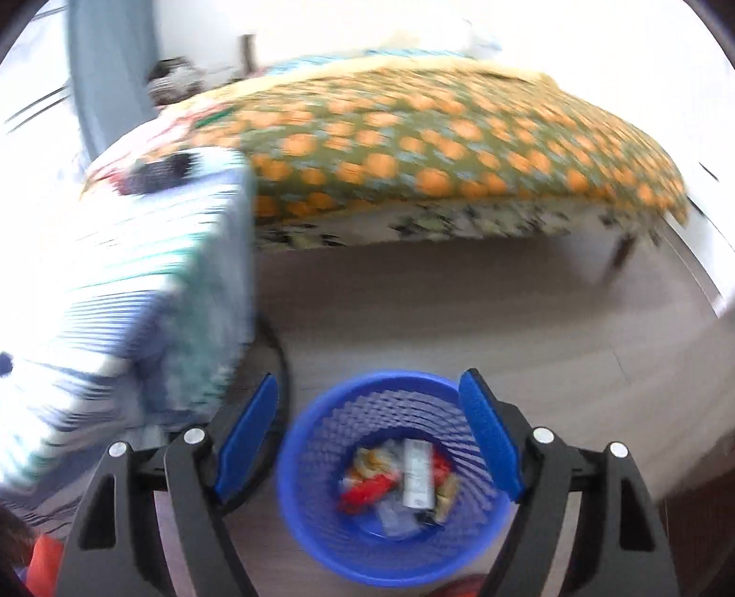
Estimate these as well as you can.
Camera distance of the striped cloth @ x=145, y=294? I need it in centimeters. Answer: ~16.1cm.
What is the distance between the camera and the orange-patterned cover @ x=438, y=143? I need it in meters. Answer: ~0.438m.
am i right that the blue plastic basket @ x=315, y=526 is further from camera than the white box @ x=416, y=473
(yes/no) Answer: No.
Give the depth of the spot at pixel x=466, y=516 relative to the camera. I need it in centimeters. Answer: ~28.4cm.
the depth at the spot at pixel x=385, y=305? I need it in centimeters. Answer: ~73.2cm.
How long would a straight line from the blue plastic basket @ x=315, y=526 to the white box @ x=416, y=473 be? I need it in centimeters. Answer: ~18.8cm.
